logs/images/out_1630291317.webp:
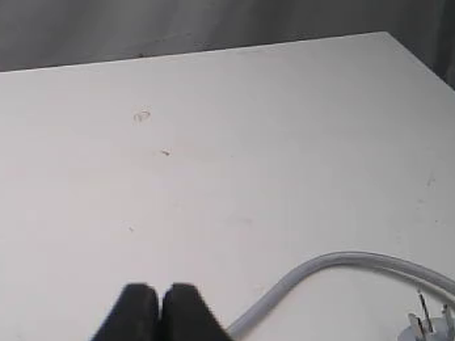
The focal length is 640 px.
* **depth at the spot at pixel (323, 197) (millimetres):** 461
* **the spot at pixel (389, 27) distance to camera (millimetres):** 1069
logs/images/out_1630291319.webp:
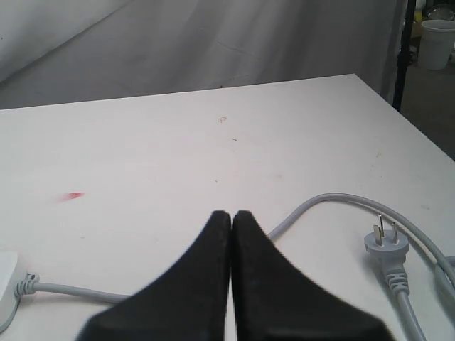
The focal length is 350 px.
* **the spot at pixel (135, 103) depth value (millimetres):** 643
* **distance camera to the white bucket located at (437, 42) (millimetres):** 2018
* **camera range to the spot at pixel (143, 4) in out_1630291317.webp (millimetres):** 949
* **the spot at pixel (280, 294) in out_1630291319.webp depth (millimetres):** 67
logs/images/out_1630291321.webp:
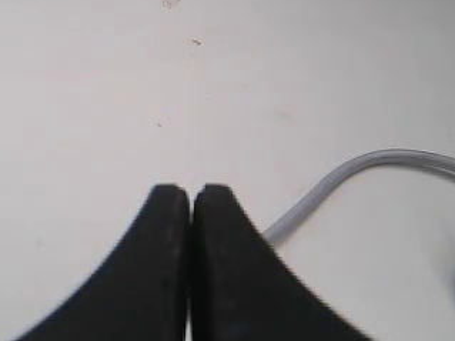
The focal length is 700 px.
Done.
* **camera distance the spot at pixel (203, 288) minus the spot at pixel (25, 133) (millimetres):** -335
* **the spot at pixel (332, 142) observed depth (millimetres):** 417
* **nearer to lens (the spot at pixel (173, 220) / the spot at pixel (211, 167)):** spot at pixel (173, 220)
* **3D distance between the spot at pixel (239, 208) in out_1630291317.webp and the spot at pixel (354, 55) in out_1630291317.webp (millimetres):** 280
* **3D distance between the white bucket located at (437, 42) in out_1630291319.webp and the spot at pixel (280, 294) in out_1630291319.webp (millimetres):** 2380
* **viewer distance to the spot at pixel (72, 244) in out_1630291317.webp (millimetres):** 415
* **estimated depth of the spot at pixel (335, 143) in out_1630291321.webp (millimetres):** 417
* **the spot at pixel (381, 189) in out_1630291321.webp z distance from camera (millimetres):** 388
